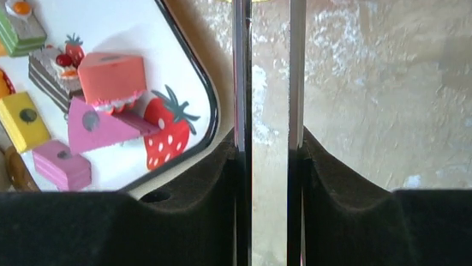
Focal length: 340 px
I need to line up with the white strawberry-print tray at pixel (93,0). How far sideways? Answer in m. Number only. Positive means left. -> 0.155
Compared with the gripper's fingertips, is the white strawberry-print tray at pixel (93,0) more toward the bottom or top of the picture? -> top
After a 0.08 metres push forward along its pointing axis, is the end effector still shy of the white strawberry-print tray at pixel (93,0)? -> yes
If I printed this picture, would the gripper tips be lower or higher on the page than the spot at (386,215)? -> higher
